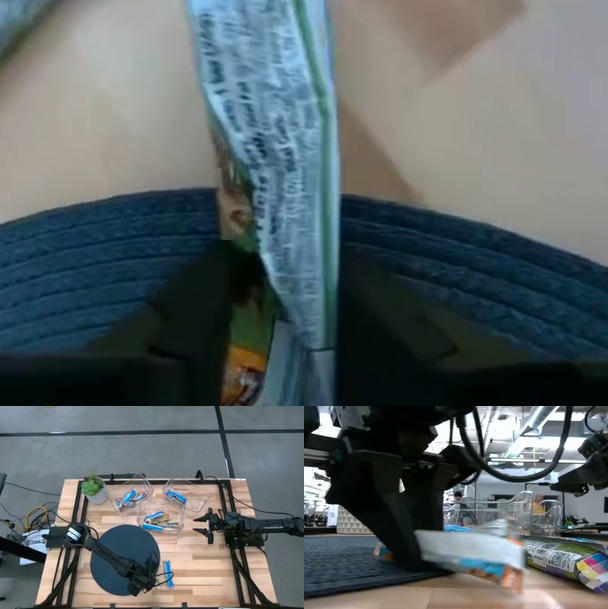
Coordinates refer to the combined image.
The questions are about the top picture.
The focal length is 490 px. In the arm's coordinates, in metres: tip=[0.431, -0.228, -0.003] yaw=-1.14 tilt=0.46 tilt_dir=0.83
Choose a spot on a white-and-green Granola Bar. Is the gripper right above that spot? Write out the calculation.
White-and-green Granola Bar: at (269, 158)
Spot straight below the gripper: (277, 263)
Offset right in the image ≈ 0.002 m
Offset up in the image ≈ 0.020 m
Image right, in the arm's axes = (cos(yaw), sin(yaw)) = (cos(-1.14), sin(-1.14)) = (0.418, -0.909)
Image up, in the arm's axes = (-sin(yaw), cos(yaw)) = (0.909, 0.418)
Move = offset right × image right + offset up × image up = 0.002 × (0.418, -0.909) + 0.020 × (0.909, 0.418) = (0.019, 0.007) m
New position = tip + move = (0.431, -0.228) + (0.019, 0.007) = (0.450, -0.221) m
Distance to move = √(0.019² + 0.007²) = 0.02025 m
Lined up (within 0.02 m)? 0.02025 ≥ 0.02, so no
